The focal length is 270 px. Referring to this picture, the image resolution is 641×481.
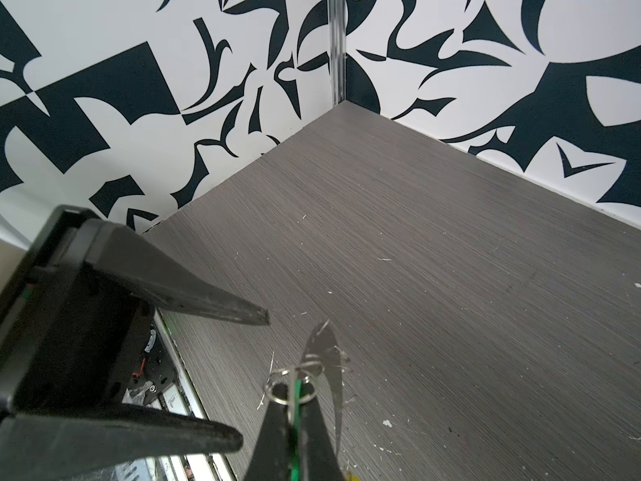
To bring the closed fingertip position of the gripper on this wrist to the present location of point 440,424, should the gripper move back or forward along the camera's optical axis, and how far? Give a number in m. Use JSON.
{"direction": "forward", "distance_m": 0.267}

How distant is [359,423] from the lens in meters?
0.363

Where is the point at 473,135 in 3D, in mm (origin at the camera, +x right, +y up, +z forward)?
(342, 223, 654)

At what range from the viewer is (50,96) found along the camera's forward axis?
1.374 feet

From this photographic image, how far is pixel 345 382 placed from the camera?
0.393 m

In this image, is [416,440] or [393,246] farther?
[393,246]

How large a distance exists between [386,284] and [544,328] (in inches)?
8.73

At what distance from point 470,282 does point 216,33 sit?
2.219ft

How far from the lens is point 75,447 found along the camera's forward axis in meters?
0.081

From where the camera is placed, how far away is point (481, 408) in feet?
1.211

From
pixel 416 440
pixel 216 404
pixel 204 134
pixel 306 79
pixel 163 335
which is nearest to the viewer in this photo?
pixel 416 440

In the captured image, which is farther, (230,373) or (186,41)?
(186,41)

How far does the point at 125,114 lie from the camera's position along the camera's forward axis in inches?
20.12

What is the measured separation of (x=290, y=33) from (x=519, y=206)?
0.633 m

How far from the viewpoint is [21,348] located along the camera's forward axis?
85 millimetres

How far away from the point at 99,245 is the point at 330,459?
0.114m

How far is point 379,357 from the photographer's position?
0.410 metres

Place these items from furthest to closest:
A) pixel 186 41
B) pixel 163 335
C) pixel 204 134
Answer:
1. pixel 204 134
2. pixel 186 41
3. pixel 163 335

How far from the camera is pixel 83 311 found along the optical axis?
0.103 meters

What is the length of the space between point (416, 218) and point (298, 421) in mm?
528

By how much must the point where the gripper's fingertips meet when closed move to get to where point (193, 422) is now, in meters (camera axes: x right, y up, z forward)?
(-0.043, -0.022, 0.016)

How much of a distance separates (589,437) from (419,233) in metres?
0.320

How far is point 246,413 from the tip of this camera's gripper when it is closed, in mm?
348

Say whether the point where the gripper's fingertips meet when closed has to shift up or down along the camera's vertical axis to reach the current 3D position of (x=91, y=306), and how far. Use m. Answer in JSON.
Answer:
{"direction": "up", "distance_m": 0.025}

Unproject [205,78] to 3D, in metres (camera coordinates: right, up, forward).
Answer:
(-0.264, 0.344, 0.588)

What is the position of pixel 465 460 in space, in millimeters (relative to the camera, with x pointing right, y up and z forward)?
(171, -246, 340)
